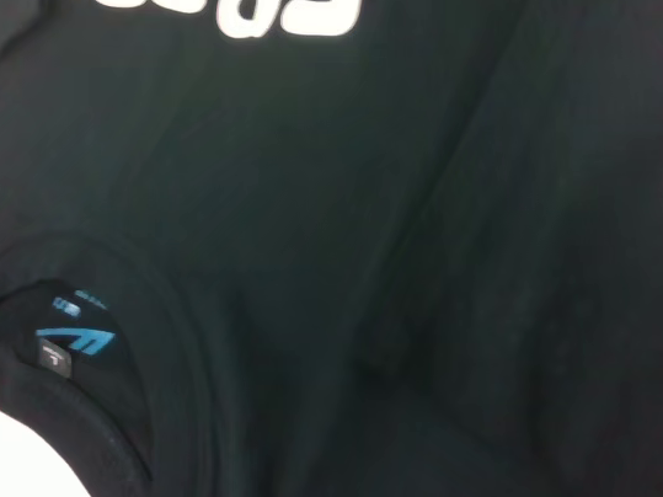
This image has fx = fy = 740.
Let me know the depth of the cloth @ column 436, row 257. (Unit: inches) Return JSON.
=> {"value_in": 9.5}
Any idea how far the cloth @ column 436, row 257 is from the point at column 208, row 103? (Unit: inches) Return JSON.
=> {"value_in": 4.9}
which is deeper the point at column 546, row 255 or the point at column 327, row 52
Return JSON.
=> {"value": "point at column 327, row 52"}
Quick one: how much further out is the point at column 268, row 397 than the point at column 641, row 63? (Unit: inches) Return JSON.
=> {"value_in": 1.9}
Less than 7.5 in from the camera: is that where the point at column 208, row 103 is? Return JSON.
=> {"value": false}
How far off is the point at column 303, row 197 from whoever took this picture? (Unit: inches) Return JSON.
=> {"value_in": 10.7}
What's the distance to the point at column 236, row 244 from the camera position? (Unit: inches) Return JSON.
=> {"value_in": 11.2}
how far is it the point at column 268, row 397 to the point at column 327, row 52
(Unit: inches) Return JSON.
=> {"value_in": 5.1}
